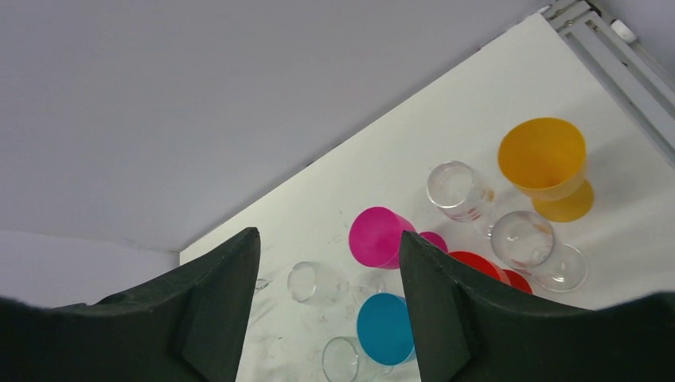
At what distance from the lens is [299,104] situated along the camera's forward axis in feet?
2.209

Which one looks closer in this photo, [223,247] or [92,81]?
[223,247]

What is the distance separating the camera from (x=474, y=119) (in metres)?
0.602

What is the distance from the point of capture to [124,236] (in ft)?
3.118

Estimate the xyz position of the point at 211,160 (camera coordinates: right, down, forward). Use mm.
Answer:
(-271, -66, 756)

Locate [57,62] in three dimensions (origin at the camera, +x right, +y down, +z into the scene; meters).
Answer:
(-0.403, -0.186, 0.495)

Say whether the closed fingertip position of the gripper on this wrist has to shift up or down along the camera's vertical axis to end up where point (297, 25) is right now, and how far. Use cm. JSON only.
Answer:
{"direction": "up", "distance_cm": 27.3}

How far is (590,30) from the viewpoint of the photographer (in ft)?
1.763

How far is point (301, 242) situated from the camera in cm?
77.7

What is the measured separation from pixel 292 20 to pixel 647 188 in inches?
20.95

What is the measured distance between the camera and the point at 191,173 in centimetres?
78.1

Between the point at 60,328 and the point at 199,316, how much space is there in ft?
0.130

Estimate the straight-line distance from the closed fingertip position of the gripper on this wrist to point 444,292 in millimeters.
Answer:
68

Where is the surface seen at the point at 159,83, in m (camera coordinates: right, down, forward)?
(-0.289, -0.175, 0.565)

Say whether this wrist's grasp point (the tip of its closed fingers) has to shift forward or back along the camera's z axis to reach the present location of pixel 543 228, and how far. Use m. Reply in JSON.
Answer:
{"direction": "forward", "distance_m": 0.154}

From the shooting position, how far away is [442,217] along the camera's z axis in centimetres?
58.8

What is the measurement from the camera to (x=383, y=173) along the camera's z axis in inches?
27.21

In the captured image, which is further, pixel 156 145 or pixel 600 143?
pixel 156 145

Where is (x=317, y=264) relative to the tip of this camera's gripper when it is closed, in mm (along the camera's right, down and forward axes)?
(-22, 92, 365)

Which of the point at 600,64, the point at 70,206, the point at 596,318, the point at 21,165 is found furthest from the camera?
the point at 70,206

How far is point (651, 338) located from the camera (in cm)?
3.6

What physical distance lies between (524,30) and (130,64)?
65.0 centimetres

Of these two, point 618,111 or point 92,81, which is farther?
point 92,81

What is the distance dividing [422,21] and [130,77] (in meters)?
0.481

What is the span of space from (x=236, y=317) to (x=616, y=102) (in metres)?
0.586

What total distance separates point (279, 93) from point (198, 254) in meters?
0.611

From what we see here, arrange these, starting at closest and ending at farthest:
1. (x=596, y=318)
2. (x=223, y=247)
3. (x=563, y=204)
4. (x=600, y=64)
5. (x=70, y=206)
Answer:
(x=596, y=318)
(x=223, y=247)
(x=563, y=204)
(x=600, y=64)
(x=70, y=206)
